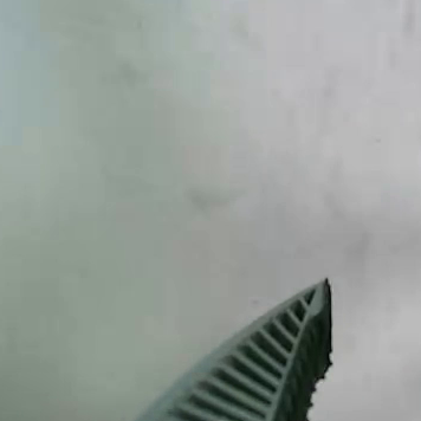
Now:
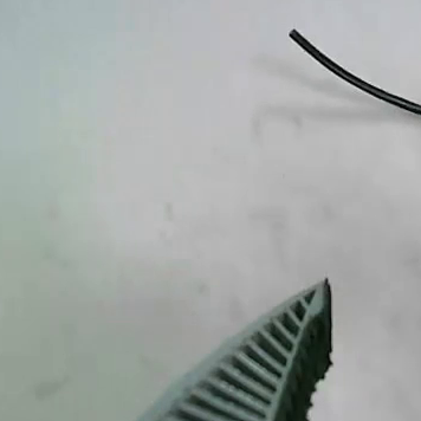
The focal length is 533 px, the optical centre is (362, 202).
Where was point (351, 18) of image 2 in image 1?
out of view
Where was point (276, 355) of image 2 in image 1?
on the gripper
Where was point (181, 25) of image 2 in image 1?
out of view
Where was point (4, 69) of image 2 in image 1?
out of view
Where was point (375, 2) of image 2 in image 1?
out of view
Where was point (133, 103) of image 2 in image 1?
out of view
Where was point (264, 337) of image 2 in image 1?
on the gripper
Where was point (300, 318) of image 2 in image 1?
on the gripper
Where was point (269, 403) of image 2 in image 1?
on the gripper
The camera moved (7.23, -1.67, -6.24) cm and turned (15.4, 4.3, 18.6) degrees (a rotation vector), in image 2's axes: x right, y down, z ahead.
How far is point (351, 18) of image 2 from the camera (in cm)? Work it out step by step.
Same point in image 1: out of view, so can't triangulate
Depth ≈ 26.8 cm
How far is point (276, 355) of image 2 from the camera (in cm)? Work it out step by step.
Same point in image 1: it moves with the camera, so can't triangulate
Depth ≈ 10.2 cm
